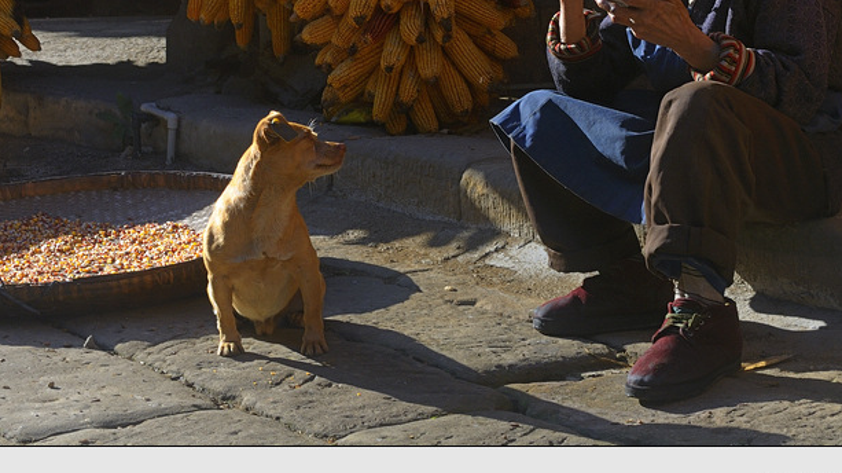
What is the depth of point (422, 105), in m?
4.629
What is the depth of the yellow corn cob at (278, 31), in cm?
526.6
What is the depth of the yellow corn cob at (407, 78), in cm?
457.0
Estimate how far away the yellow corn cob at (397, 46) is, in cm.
452.3
